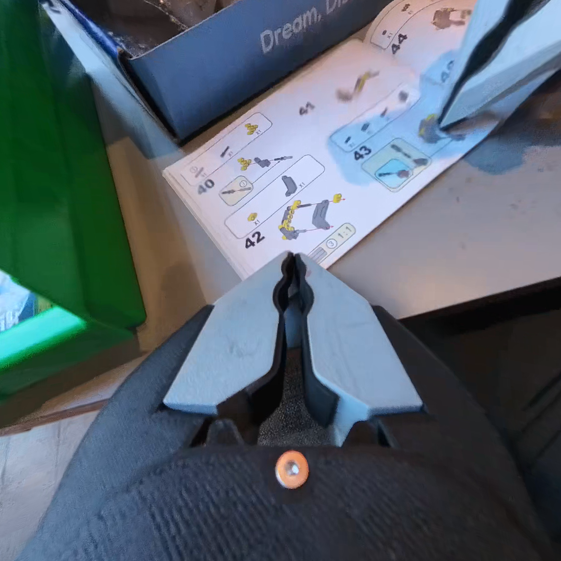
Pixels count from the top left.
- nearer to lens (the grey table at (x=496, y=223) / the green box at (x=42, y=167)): green box
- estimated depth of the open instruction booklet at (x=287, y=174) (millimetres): 175
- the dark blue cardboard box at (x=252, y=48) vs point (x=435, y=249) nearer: point (x=435, y=249)
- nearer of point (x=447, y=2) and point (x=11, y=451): point (x=447, y=2)
